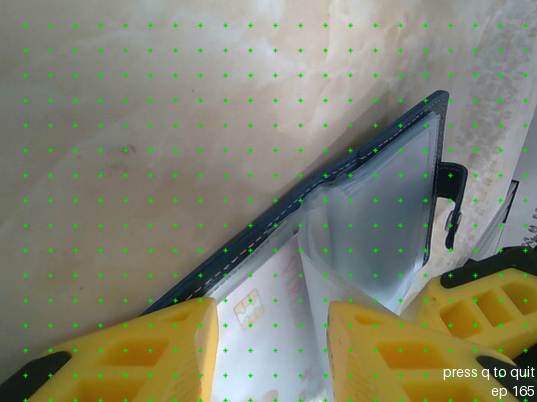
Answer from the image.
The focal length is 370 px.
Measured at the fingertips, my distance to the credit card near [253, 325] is 0.023 m.
